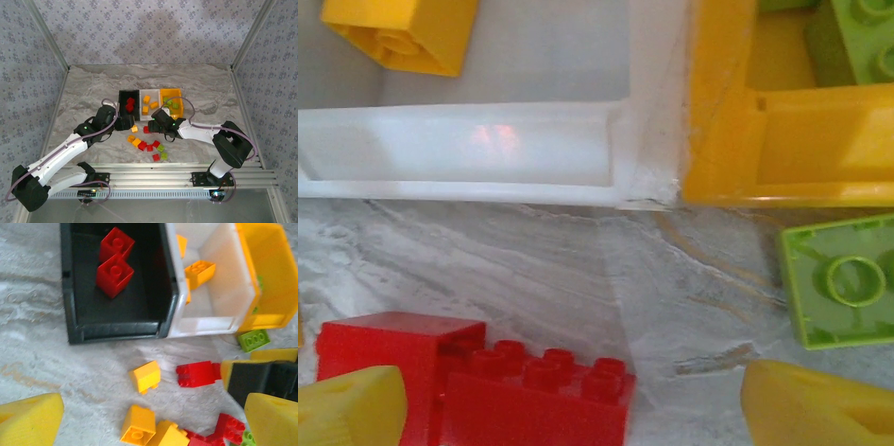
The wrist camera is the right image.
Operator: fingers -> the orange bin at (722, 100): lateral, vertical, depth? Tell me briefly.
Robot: It needs 28mm right, 60mm up and 12mm forward.
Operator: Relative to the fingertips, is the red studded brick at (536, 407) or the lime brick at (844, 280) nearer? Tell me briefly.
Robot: Closer one's the red studded brick.
